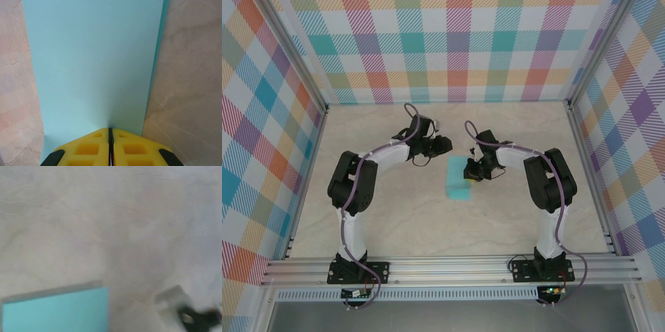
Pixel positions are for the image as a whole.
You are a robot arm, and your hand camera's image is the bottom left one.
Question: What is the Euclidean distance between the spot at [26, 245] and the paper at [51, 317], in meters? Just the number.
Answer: 0.058

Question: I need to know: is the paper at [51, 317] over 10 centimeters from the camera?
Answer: Yep.

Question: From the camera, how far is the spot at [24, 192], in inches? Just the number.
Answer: 6.4

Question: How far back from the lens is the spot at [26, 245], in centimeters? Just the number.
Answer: 15.9

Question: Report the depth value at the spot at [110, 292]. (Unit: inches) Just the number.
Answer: 8.6

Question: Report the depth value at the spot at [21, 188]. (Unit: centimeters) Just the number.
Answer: 16.1

